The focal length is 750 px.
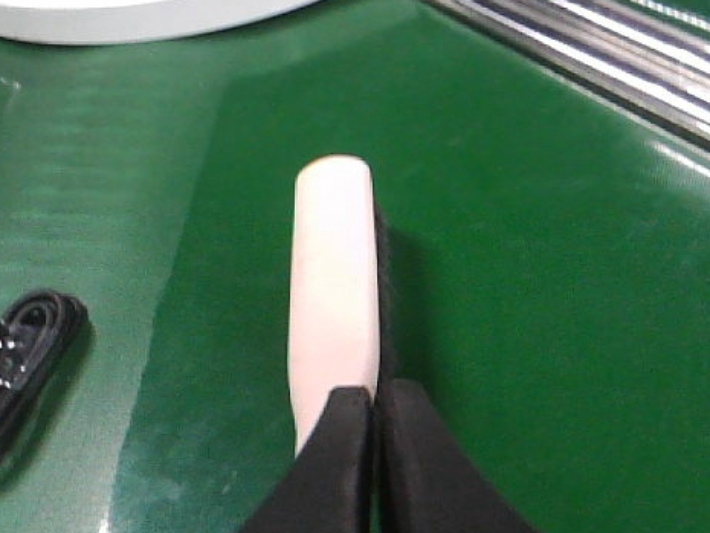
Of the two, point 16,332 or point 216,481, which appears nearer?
point 216,481

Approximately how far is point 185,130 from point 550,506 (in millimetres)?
332

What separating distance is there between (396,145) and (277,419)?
0.191 m

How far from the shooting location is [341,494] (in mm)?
86

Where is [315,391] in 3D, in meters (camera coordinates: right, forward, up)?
(-0.015, 0.292, -0.048)

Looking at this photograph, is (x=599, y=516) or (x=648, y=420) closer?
(x=599, y=516)

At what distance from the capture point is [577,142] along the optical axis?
439 mm

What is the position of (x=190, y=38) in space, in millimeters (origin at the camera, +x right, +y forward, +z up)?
(-124, 570, 172)

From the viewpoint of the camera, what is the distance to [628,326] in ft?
1.166

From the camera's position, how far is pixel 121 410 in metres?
0.374

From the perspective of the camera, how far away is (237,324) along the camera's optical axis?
39.4 cm

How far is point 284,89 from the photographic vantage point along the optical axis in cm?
51.6

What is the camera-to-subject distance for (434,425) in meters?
0.105

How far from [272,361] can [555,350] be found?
13.7 centimetres

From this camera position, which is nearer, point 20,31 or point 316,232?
point 316,232

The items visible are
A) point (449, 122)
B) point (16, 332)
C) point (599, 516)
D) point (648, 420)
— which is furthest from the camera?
point (449, 122)

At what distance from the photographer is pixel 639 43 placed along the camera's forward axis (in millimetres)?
490

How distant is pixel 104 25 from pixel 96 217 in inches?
7.26

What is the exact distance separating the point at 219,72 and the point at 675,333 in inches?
13.93

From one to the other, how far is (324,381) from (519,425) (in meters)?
0.095

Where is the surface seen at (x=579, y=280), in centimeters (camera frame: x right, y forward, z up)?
(11.3, 37.6, -0.7)

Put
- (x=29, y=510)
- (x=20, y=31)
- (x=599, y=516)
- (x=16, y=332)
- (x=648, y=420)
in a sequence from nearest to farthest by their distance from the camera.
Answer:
(x=599, y=516) < (x=648, y=420) < (x=29, y=510) < (x=16, y=332) < (x=20, y=31)

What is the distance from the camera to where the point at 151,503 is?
1.117ft
